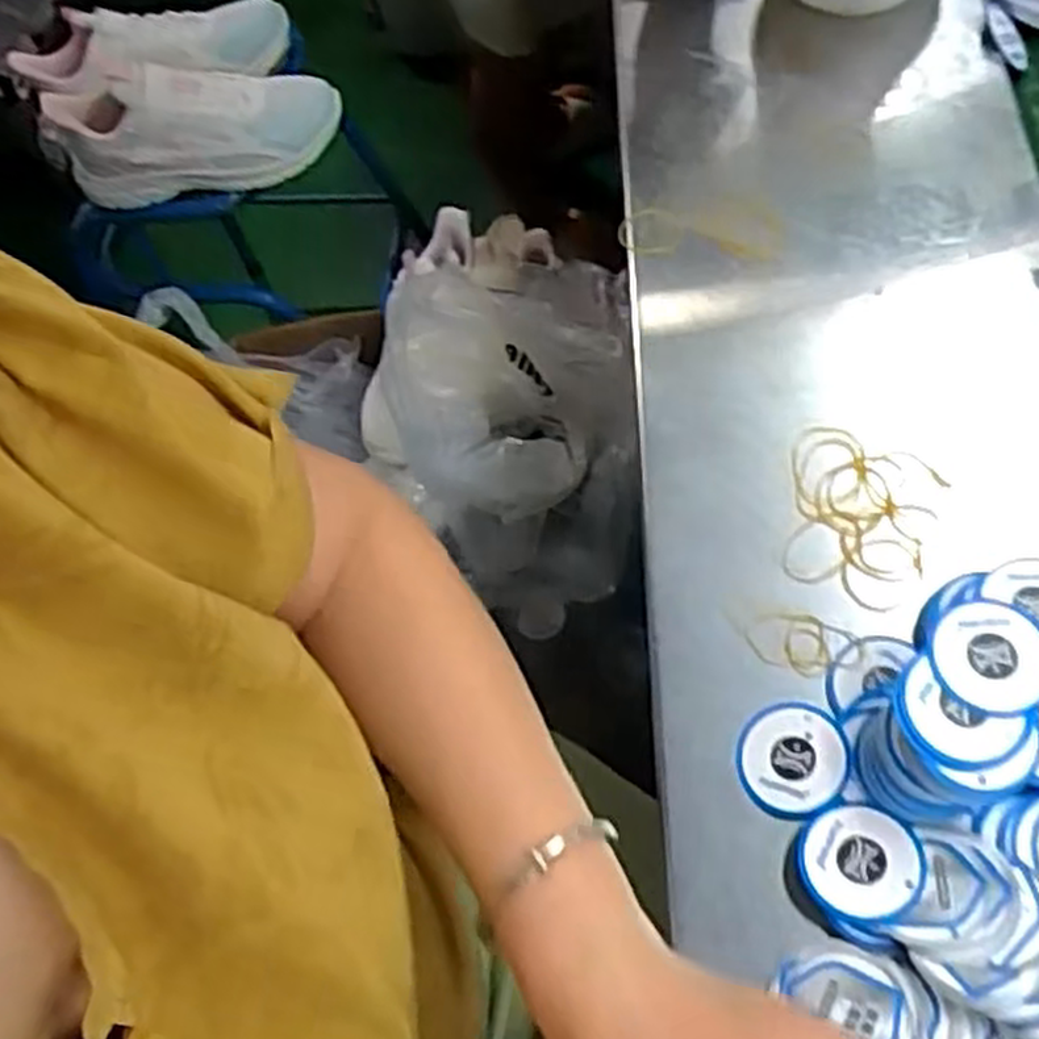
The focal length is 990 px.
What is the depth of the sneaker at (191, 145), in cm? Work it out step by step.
Edges: (39, 134), (336, 134)
Actual span across the view ≈ 29.2 cm
Span in pixels = 336 - 39 = 297 px
Depth = focal length · actual span / span in pixels = 990 · 29.2 / 297 = 97.3 cm
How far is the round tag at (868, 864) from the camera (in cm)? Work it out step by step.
Edges: (795, 862), (924, 862)
Actual span across the view ≈ 5.4 cm
Span in pixels = 924 - 795 = 129 px
Depth = focal length · actual span / span in pixels = 990 · 5.4 / 129 = 41.4 cm
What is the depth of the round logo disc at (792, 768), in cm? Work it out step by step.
Edges: (792, 702), (792, 820)
Actual span across the view ≈ 5.3 cm
Span in pixels = 820 - 702 = 118 px
Depth = focal length · actual span / span in pixels = 990 · 5.3 / 118 = 44.5 cm
